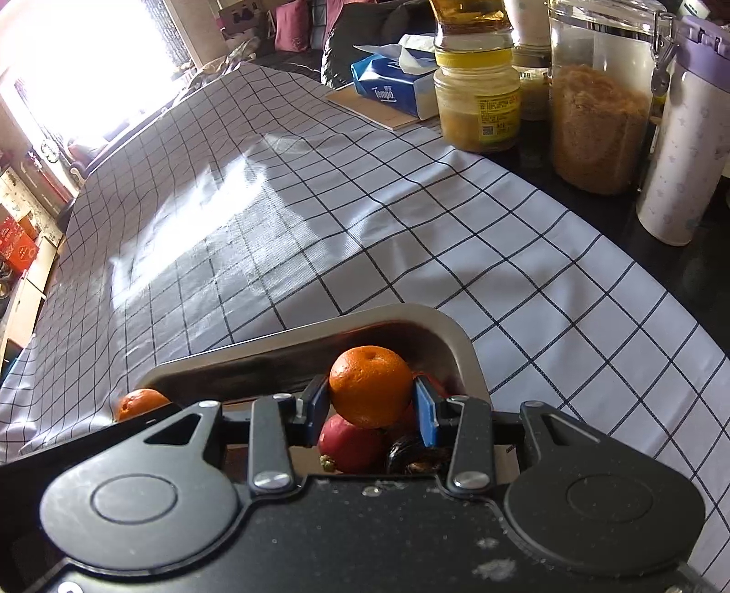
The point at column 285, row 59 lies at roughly 89.8 in from the camera.
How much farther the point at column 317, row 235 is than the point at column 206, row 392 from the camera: 2.6 in.
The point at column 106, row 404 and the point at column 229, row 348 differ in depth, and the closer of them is the point at column 229, row 348.
